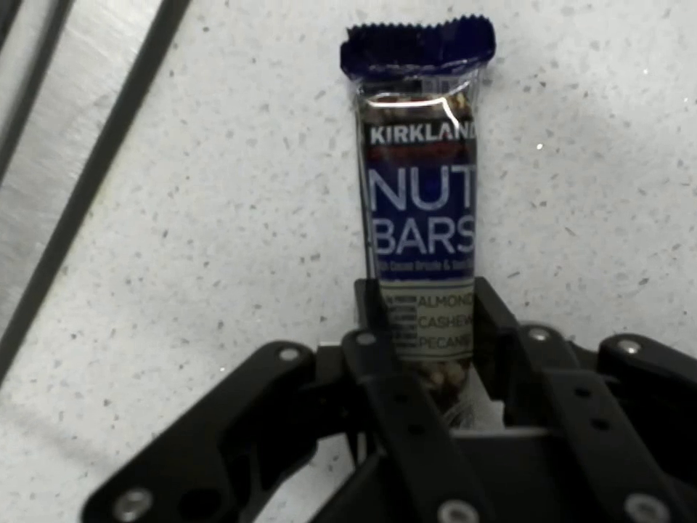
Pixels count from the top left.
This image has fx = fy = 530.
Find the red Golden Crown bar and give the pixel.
no red Golden Crown bar visible
Where in the image can you see the candy bar?
x=422, y=211
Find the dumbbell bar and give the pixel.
not in view
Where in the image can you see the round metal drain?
no round metal drain visible
